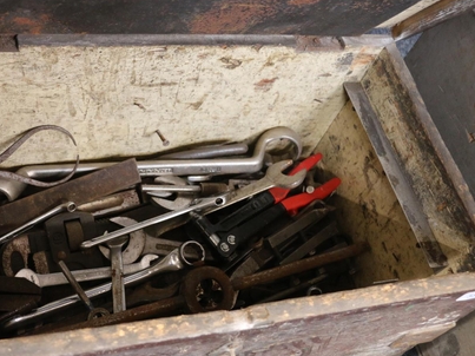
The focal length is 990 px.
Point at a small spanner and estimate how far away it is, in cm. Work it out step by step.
Pixel: (215, 200)
Edges: (80, 248), (304, 170)
Apparent span = sqrt((304 - 80)^2 + (248 - 170)^2) = 237 px
Actual span ≈ 31.0 cm
Distance from the camera = focal length * actual span / apparent span = 990 * 31.0 / 237 = 129.5 cm
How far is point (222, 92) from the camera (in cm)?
126.0
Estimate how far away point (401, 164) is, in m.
1.248
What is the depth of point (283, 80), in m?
1.266
